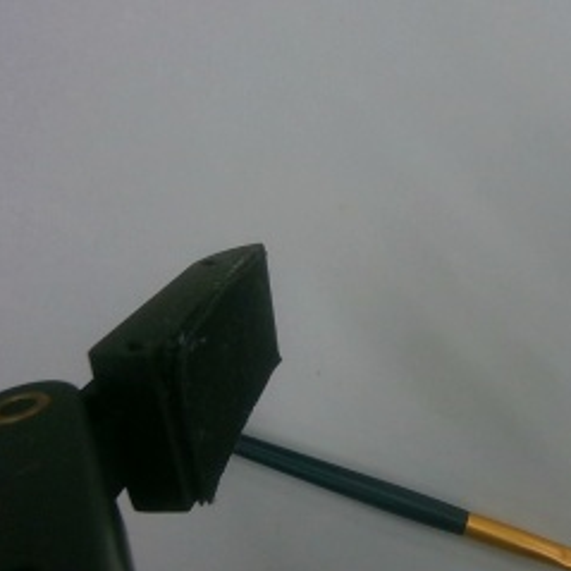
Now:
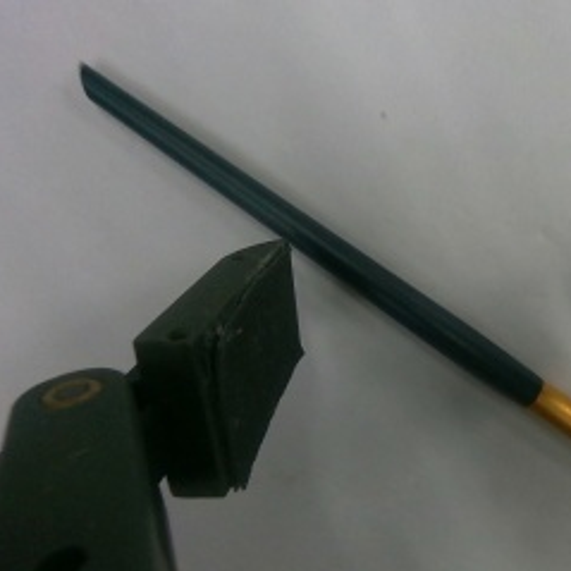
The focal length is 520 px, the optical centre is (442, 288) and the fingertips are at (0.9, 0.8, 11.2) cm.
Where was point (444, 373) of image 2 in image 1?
[379, 521]
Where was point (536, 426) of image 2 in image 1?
[466, 546]
